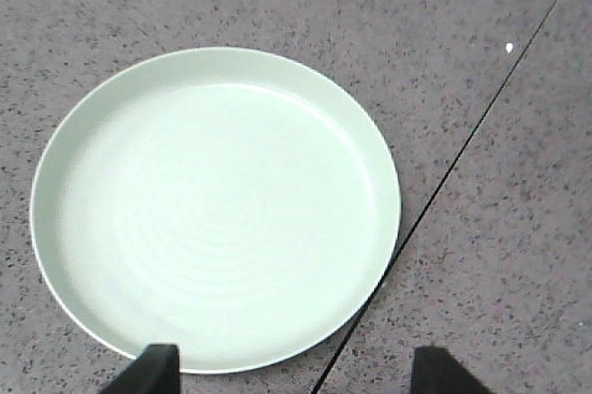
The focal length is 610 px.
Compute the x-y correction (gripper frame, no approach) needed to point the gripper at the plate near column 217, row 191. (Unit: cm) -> left 4 centimetres, down 3 centimetres
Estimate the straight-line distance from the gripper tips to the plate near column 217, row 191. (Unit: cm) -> 23 centimetres
